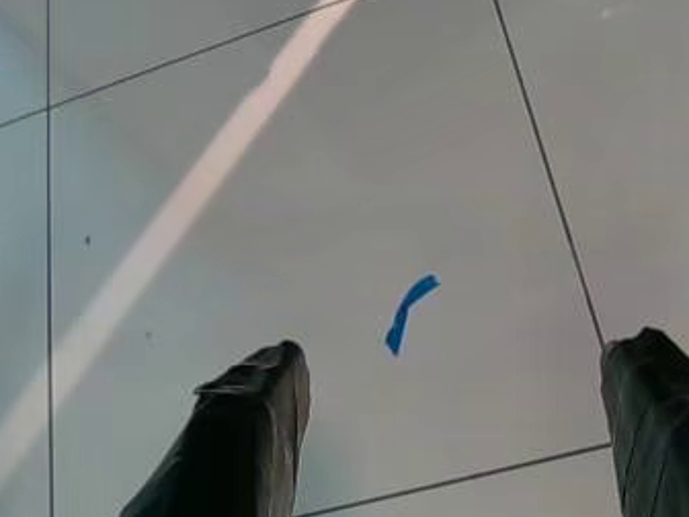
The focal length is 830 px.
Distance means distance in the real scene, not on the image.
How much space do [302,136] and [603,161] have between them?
300 millimetres

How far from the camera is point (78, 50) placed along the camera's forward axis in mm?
986

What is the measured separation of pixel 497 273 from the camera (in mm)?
730

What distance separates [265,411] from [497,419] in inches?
24.39

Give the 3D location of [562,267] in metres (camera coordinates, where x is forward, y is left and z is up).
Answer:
(0.713, -0.190, -0.009)

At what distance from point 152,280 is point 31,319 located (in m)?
0.140

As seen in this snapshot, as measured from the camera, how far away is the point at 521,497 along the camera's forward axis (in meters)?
0.645

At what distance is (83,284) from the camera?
870 millimetres

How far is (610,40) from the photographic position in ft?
2.589

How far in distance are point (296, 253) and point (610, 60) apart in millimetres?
351

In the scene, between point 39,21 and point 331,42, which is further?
point 39,21

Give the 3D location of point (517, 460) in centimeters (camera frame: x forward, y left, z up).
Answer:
(65.6, -14.0, -16.3)

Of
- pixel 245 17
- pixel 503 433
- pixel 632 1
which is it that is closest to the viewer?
pixel 503 433

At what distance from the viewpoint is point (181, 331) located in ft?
2.672

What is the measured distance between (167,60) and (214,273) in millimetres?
270

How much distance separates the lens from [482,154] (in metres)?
0.784

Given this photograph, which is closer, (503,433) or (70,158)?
(503,433)

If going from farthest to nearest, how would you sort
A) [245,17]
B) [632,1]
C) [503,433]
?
[245,17] → [632,1] → [503,433]

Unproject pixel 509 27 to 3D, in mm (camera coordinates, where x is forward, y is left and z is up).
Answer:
(826, -165, 228)

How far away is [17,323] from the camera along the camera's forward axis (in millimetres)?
878

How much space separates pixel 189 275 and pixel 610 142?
424 millimetres

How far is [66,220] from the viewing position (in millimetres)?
905

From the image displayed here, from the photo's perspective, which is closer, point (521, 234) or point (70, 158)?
point (521, 234)
